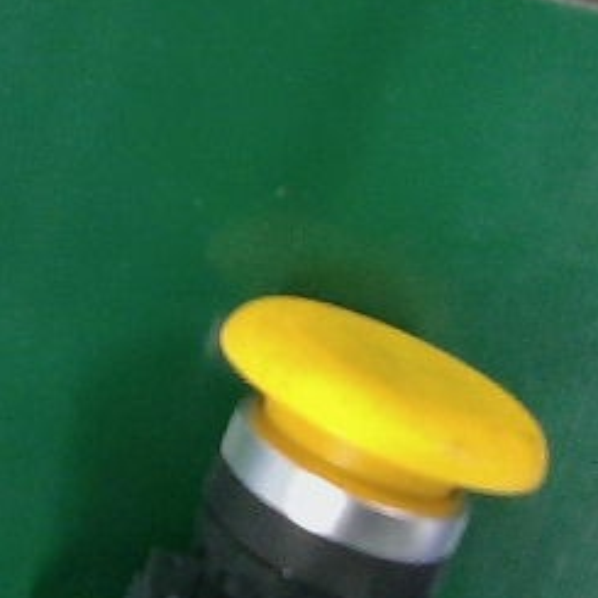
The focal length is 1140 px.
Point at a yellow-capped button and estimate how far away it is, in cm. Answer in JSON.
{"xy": [364, 403], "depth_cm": 12.7}
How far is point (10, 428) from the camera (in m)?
0.148
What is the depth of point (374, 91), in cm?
13.8
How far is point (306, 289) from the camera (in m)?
0.144
